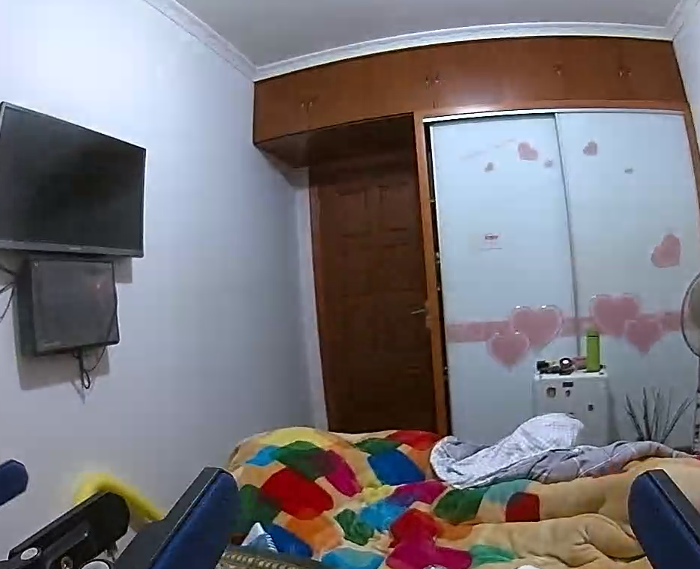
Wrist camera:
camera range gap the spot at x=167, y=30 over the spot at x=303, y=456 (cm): 73
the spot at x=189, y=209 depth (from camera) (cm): 209
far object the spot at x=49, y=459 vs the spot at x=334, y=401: spot at x=334, y=401
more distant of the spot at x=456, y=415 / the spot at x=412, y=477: spot at x=456, y=415
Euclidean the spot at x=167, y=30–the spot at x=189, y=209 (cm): 90
